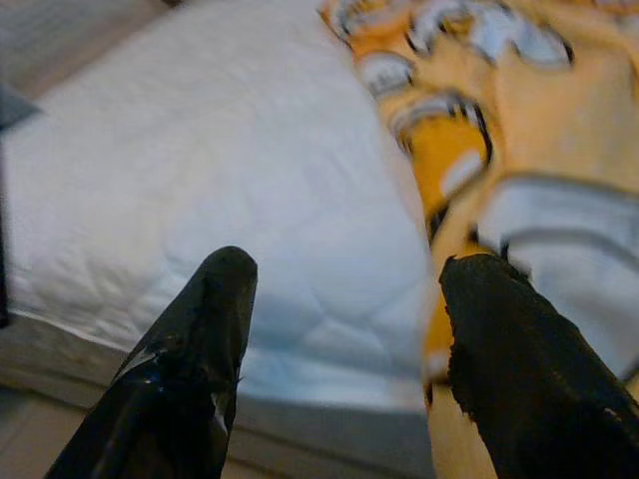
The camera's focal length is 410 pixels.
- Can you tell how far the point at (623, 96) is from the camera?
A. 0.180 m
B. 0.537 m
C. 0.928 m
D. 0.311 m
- D.
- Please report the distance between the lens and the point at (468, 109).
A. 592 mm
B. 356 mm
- B.
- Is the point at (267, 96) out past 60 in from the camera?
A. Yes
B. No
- B.
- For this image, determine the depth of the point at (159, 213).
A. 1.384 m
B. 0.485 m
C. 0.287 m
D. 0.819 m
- B.
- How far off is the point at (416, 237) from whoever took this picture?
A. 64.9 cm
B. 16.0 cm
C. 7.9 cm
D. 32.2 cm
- D.
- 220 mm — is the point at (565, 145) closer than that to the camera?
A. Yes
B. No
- B.
